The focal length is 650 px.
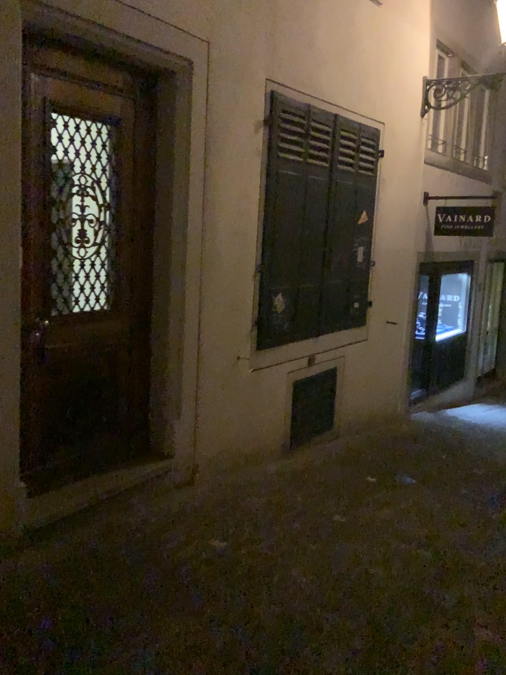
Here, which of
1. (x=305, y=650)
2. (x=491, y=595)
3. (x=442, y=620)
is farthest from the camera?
(x=491, y=595)

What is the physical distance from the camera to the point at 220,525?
3997 mm

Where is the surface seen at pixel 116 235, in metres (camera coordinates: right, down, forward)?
(-0.87, -0.65, 4.11)

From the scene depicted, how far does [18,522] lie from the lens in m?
3.42

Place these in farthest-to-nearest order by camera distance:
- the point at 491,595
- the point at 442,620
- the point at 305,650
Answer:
the point at 491,595, the point at 442,620, the point at 305,650

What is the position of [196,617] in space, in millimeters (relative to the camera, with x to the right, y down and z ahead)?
(-259, 1264, 2970)

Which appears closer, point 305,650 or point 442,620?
point 305,650

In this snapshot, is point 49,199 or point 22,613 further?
point 49,199

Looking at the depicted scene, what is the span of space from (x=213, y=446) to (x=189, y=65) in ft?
8.85

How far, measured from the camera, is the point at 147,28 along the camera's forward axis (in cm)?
368

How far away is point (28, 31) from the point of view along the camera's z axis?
308 centimetres

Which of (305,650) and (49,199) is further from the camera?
(49,199)

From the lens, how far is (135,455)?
442cm

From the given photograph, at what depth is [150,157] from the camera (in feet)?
13.7

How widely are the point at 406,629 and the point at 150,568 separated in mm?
1286

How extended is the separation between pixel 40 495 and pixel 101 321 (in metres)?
1.11

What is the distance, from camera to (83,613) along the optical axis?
288cm

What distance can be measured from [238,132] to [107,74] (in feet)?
3.81

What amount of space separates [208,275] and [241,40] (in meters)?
1.70

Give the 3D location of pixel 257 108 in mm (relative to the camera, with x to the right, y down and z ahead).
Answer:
(30, -1728, 4825)

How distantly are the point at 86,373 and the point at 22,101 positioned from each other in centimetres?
167

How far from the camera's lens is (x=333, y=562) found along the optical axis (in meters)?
3.69

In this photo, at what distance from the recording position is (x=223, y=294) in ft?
15.5
